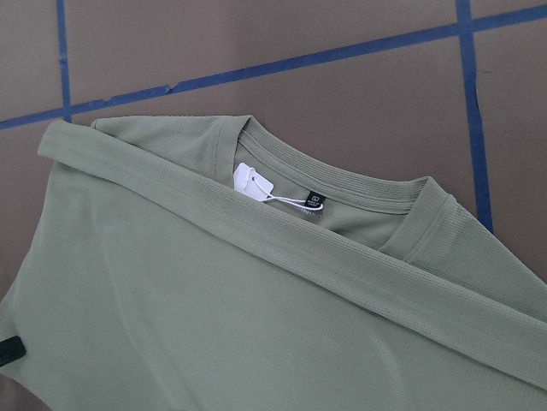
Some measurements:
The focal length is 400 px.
[request] Next, the distance between the cloth seen at [167, 290] and the white tag seen at [244, 184]. No need to be exact.
[reply] 0.13 m.
[request] How long do you think the white tag seen at [244, 184] is? No need to be exact.
[reply] 0.04 m.
[request] Could you tell me the width of the white tag seen at [244, 184]? No need to be exact.
[reply] 0.02 m.
